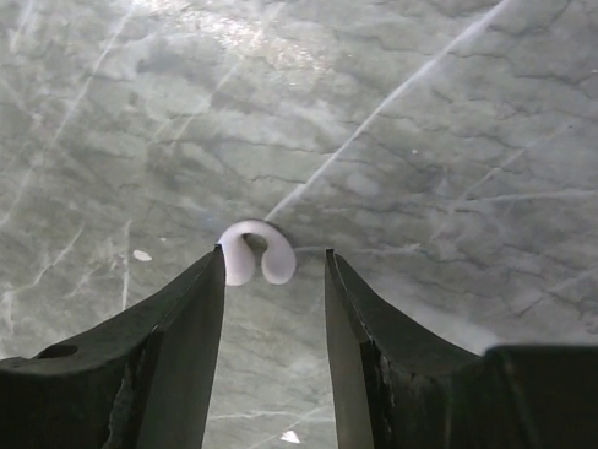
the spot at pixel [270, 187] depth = 158 millimeters
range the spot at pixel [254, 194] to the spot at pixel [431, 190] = 58 millimeters
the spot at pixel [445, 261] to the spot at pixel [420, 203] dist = 22 millimeters
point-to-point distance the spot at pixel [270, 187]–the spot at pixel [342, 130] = 32 millimeters
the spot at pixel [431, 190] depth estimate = 141 millimeters
